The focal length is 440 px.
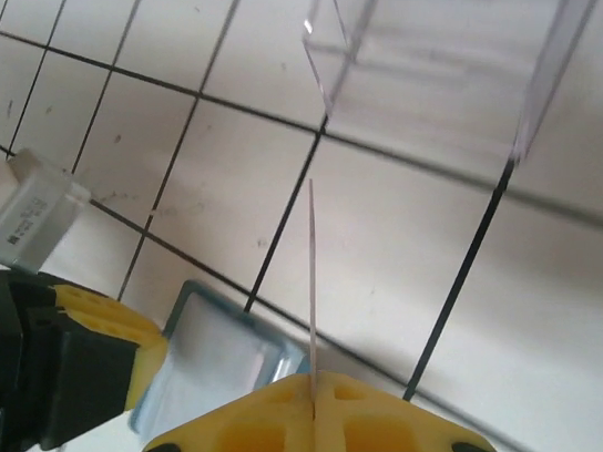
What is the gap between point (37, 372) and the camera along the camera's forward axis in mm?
184

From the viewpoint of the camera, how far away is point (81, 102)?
357mm

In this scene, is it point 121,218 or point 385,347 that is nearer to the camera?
point 385,347

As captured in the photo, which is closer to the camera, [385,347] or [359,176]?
[385,347]

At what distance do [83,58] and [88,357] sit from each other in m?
0.277

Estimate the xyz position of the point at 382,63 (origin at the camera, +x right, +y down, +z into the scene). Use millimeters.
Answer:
(43, -86, 234)

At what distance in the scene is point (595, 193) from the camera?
0.589ft

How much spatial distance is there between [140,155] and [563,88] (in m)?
0.261

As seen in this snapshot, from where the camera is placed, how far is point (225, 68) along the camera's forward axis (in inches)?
11.31

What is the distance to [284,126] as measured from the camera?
0.259 meters

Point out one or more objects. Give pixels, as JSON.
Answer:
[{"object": "credit card", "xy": [312, 287]}, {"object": "clear box", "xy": [448, 54]}]

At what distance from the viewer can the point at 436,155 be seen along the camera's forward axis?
0.214 m

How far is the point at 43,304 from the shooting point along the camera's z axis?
8.34 inches

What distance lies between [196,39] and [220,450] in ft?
0.965

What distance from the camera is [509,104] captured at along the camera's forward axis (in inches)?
7.90

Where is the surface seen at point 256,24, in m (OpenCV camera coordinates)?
(-0.029, -0.128, 0.281)

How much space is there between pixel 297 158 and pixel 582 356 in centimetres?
16.6

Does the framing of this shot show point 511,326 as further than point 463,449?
Yes
